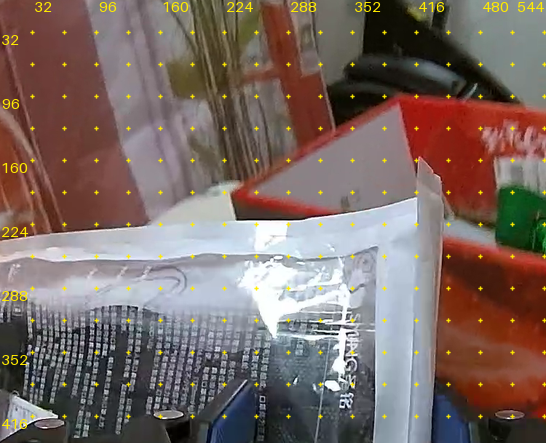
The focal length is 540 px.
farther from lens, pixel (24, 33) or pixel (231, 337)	Pixel (24, 33)
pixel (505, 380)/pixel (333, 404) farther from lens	Pixel (505, 380)
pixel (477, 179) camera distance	48.2 centimetres
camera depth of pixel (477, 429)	9.2 centimetres
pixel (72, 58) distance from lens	56.7 centimetres
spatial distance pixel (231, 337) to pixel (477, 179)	37.6 centimetres
